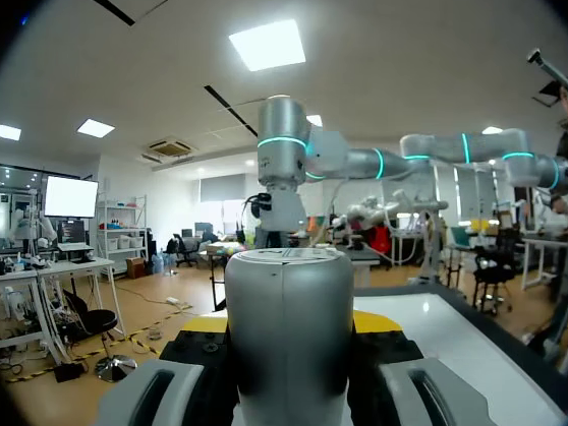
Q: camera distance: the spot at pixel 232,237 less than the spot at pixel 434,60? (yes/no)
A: No
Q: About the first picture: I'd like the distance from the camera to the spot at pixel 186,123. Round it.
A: Its depth is about 2.9 m.
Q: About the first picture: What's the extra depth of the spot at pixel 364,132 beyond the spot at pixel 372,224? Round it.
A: Estimated 1.8 m.
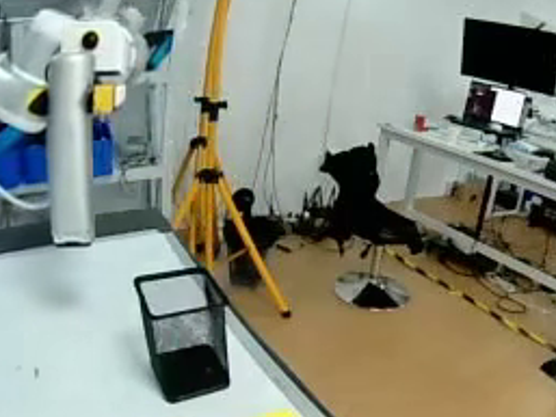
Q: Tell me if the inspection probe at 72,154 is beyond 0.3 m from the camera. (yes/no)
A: Yes
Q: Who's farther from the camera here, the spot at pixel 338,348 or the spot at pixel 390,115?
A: The spot at pixel 390,115 lies farther out.
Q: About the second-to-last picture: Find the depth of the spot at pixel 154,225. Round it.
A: Looks like 4.6 m.
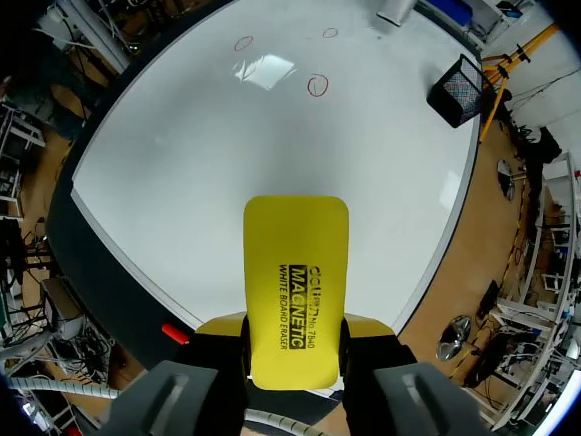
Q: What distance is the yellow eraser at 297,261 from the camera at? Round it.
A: It's about 0.1 m away.
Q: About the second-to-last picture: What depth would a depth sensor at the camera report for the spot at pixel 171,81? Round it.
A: Around 1.9 m.
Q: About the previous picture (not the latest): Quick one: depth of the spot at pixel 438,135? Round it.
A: Around 2.3 m.
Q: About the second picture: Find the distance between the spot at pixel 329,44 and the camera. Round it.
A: Looks like 2.8 m.
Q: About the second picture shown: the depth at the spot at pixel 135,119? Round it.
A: I'd estimate 2.4 m.
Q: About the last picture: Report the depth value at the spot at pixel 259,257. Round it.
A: Roughly 0.1 m from the viewpoint.
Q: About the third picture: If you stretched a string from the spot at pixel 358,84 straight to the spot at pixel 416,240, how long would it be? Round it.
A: Roughly 0.2 m in a straight line.
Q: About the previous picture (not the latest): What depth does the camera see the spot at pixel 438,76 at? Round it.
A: 3.3 m or so.
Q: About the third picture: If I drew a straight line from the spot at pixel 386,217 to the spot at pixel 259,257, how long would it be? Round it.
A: ~0.2 m
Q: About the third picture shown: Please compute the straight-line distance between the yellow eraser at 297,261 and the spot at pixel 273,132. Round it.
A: About 0.2 m.
